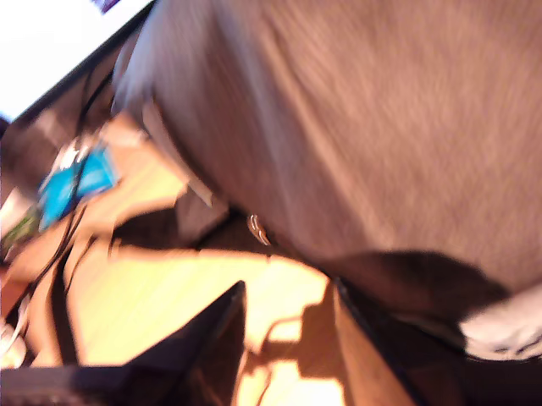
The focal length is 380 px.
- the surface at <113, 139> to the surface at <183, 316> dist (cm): 31.5
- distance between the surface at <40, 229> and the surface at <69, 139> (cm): 14.2
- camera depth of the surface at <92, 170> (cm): 53.2
